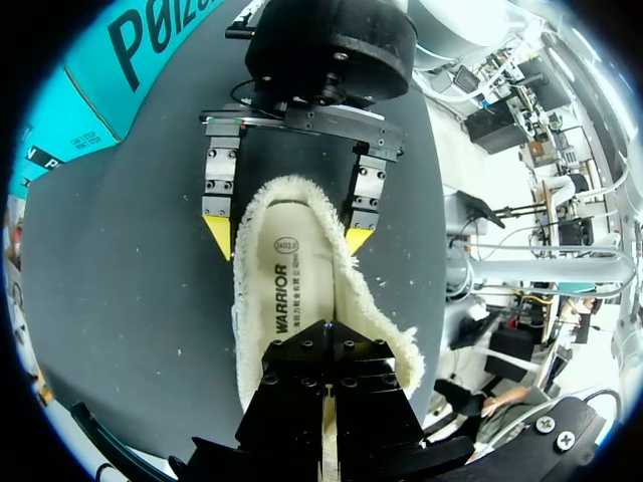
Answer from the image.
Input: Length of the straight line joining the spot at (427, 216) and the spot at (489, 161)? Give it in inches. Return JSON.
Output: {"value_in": 97.2}
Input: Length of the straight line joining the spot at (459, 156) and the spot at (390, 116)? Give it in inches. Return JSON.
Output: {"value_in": 67.8}
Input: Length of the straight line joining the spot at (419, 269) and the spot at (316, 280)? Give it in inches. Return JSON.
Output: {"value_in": 5.5}
